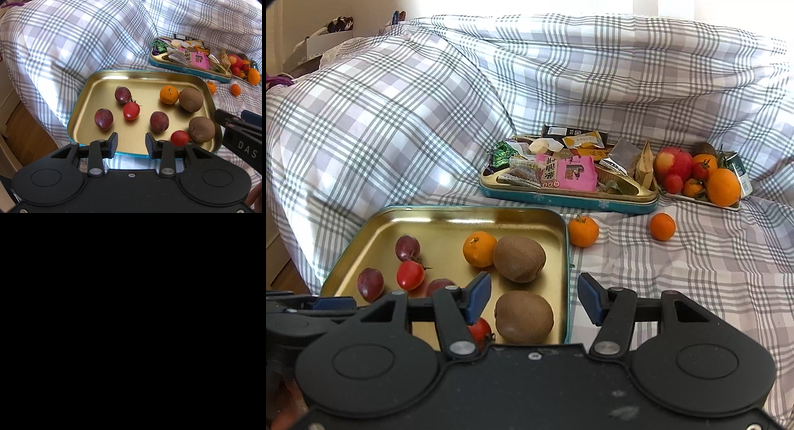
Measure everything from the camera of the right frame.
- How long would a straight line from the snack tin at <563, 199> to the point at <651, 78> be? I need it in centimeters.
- 29.9 centimeters.
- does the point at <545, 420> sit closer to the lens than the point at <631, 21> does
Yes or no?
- Yes.
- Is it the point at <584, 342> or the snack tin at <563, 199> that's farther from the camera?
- The snack tin at <563, 199>.
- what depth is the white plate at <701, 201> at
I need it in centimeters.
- 36.5 centimeters.
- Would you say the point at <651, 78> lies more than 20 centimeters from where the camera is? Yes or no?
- Yes.
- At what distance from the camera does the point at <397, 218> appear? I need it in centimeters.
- 36.0 centimeters.
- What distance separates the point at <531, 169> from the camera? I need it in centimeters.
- 36.7 centimeters.
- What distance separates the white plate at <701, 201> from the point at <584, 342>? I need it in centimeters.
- 32.2 centimeters.
